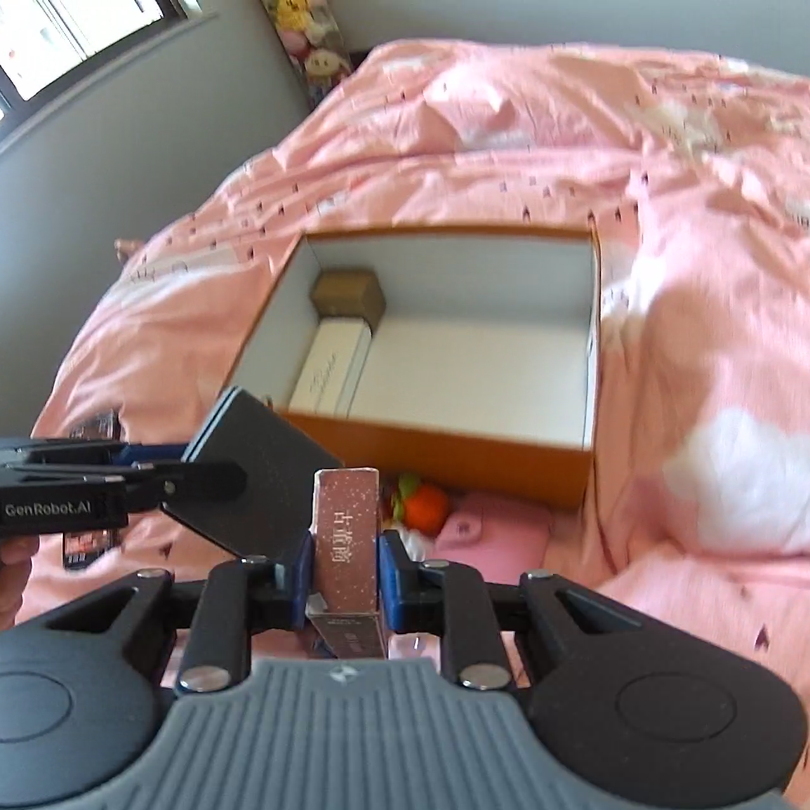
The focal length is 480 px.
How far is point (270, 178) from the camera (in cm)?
75.9
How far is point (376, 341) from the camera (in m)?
0.515
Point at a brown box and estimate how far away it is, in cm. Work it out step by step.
Location: (342, 293)
Edges: (313, 285), (385, 305)
Span in pixels = √((385 - 313)² + (305 - 285)²) = 75 px
Physical span ≈ 8.2 cm
Distance = focal length × physical span / span in pixels = 480 × 8.2 / 75 = 52.5 cm
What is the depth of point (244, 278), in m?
0.575
